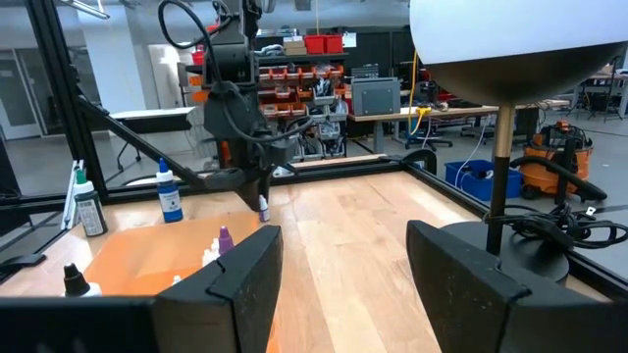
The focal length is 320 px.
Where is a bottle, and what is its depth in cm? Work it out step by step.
Location: (85, 195)
Endpoints: (77, 171), (98, 234)
Span in the image = sqrt((98 - 77)^2 + (234 - 171)^2) = 66 px
Physical span ≈ 11.7 cm
Distance = focal length * physical span / span in the image = 320 * 11.7 / 66 = 56.7 cm
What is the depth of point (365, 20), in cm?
437.4
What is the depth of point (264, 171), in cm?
53.3
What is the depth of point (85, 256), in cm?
49.3
